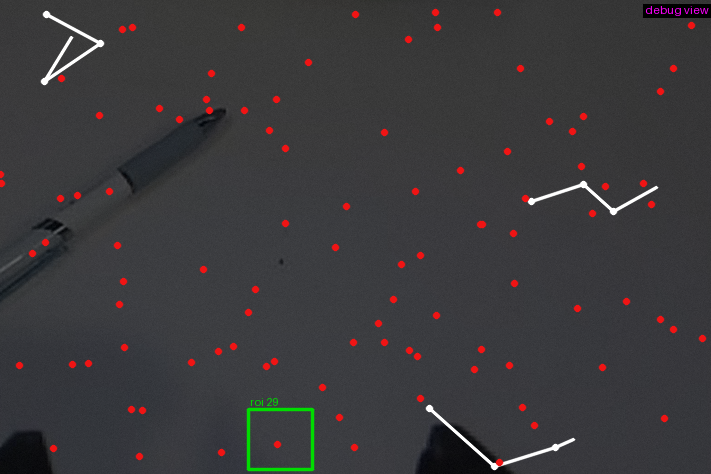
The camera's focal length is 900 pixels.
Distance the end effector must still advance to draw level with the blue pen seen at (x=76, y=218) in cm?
22.4

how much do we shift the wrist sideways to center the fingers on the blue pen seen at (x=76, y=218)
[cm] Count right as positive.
-5.5

